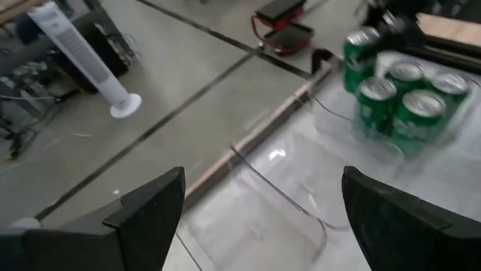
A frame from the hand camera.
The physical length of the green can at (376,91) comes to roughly 0.100 m.
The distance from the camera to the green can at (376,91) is 0.419 m.
